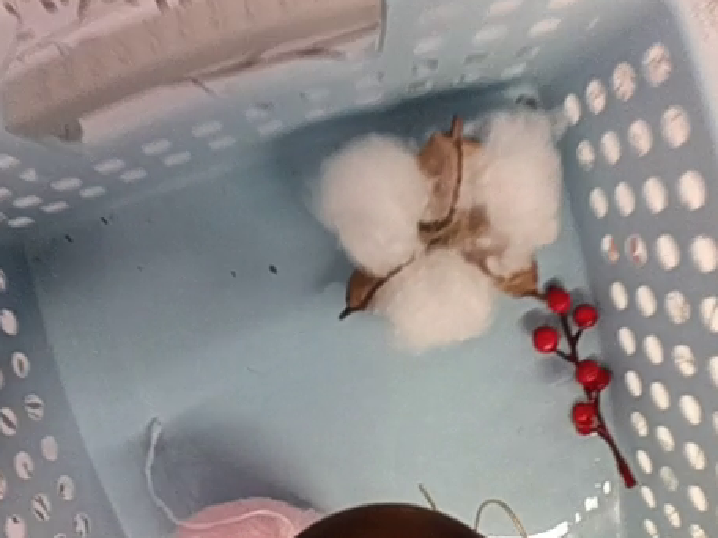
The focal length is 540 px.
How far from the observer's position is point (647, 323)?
0.455ft

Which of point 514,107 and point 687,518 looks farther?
point 514,107

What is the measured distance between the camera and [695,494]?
0.126 meters

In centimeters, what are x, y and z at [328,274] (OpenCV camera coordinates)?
(-1.0, 0.2, 17.3)

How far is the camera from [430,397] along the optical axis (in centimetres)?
17.5

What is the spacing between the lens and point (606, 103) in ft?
0.426

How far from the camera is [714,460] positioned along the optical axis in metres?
0.115

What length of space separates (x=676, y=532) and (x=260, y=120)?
7.14 inches

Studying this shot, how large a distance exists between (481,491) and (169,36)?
170 mm

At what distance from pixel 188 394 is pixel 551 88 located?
0.158m

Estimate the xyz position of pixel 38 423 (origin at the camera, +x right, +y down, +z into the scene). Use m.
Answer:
(-0.110, 0.051, 0.156)

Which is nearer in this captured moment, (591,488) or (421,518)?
(421,518)

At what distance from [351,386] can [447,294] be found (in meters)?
0.051

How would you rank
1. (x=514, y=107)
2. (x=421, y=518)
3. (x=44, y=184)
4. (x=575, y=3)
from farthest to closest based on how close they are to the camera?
(x=514, y=107) → (x=44, y=184) → (x=575, y=3) → (x=421, y=518)

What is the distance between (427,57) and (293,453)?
133mm

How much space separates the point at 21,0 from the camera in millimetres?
170

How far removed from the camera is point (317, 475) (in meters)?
0.177

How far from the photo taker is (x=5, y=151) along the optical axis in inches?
3.94

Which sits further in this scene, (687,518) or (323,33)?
(687,518)

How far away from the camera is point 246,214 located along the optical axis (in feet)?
0.566

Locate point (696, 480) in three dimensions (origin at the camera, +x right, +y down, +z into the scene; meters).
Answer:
(0.097, 0.060, 0.125)

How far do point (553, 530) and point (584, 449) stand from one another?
0.035 meters

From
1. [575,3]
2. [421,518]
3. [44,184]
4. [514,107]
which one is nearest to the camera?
[421,518]
